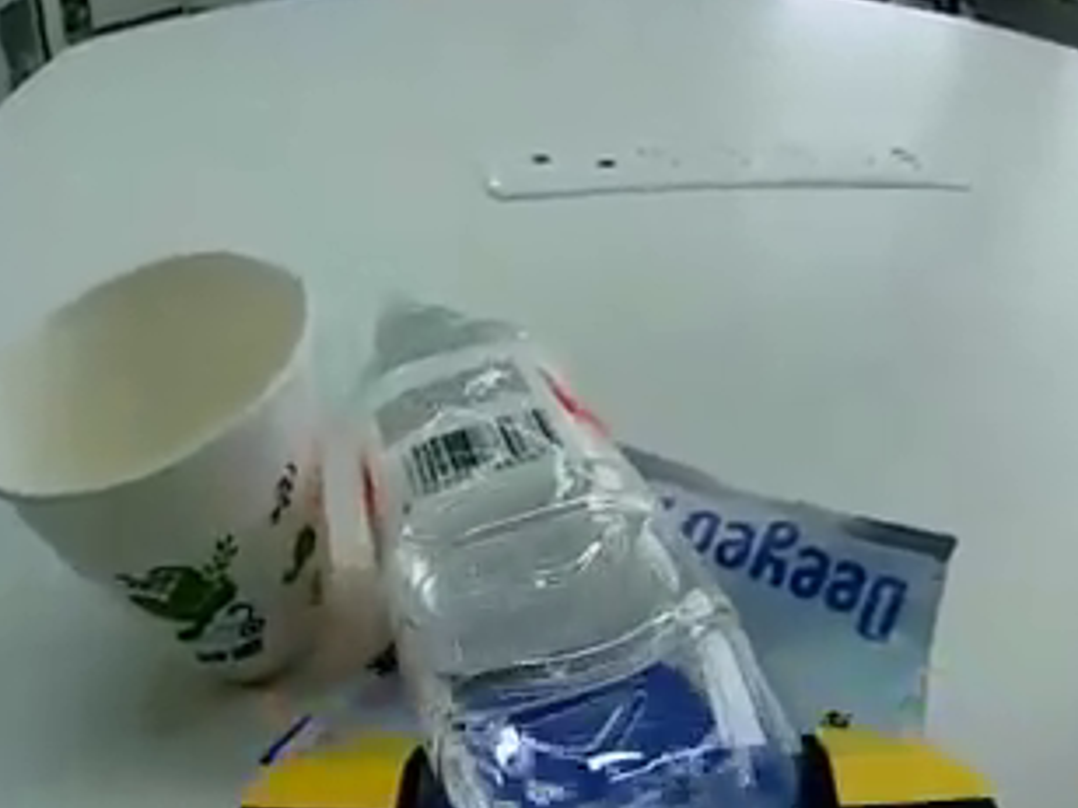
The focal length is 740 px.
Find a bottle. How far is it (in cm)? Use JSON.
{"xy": [610, 739], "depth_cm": 10.3}
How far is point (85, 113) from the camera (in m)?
0.442
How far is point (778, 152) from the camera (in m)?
0.394
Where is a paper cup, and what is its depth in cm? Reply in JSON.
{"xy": [145, 424], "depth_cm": 14.6}
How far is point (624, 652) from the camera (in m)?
0.109
